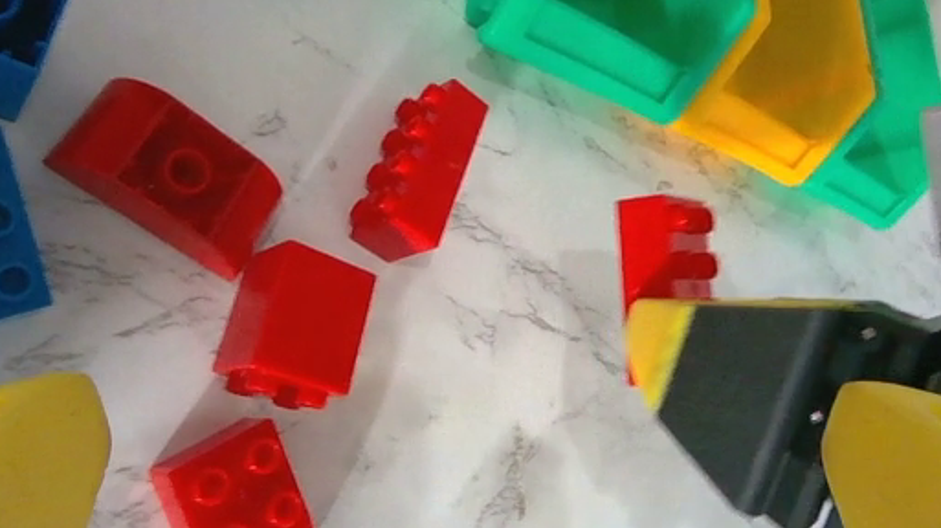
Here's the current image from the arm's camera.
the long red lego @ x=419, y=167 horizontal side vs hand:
Left
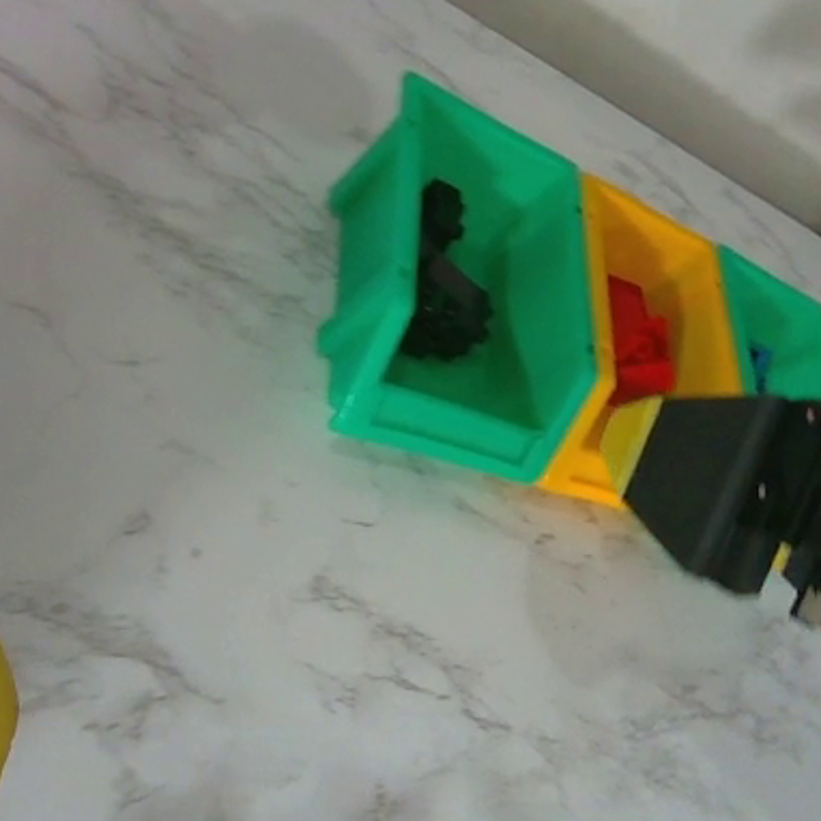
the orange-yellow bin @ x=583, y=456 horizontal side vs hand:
Right
